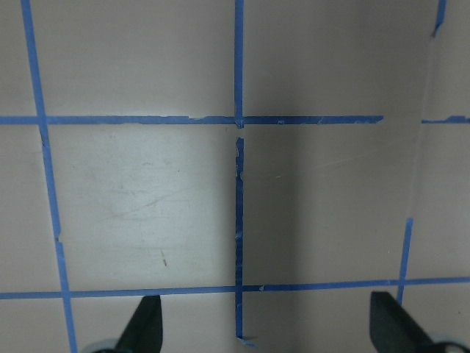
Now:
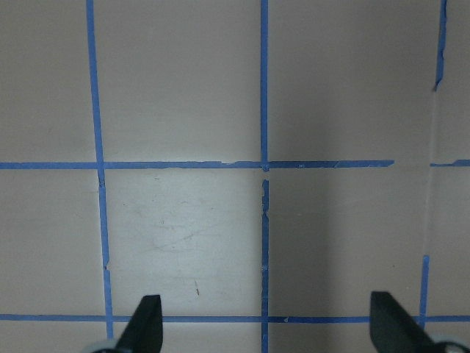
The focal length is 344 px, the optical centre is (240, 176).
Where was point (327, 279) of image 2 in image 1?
[306, 246]
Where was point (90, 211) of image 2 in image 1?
[34, 175]
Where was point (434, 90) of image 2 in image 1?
[432, 36]
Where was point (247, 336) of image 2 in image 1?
[219, 306]
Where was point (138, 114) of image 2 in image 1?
[85, 57]
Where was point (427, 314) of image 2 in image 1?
[406, 277]
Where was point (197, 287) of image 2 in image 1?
[164, 258]
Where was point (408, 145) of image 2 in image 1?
[399, 99]
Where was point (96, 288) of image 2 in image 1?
[48, 262]
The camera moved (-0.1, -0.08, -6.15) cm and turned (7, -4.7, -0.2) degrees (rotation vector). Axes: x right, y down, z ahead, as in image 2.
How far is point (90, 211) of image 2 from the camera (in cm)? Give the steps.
Same point in image 1: (34, 175)
Lens distortion: small
Without the rotation = (34, 175) rotated by (-7, 4.7, 0.2) degrees = (69, 216)
Disparity in x = 69 − 90 = -21 px
Pixels from centre = 69 − 240 = -171 px
Depth = (focal length × move right − pixels from centre × move ahead) ÷ disparity = (344 × (-0.1) − (-171) × (-6.15)) ÷ (-21) = (-34.4 − 1051.65) ÷ (-21) = -1086.05 ÷ (-21) = 51.7 cm
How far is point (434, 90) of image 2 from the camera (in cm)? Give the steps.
Same point in image 1: (432, 36)
Lens distortion: small
Without the rotation = (432, 36) rotated by (-7, 4.7, 0.2) degrees = (462, 78)
Disparity in x = 462 − 434 = 28 px
Pixels from centre = 462 − 240 = 222 px
Depth = (focal length × move right − pixels from centre × move ahead) ÷ disparity = (344 × (-0.1) − 222 × (-6.15)) ÷ 28 = (-34.4 − (-1365.3)) ÷ 28 = 1330.9 ÷ 28 = 47.5 cm
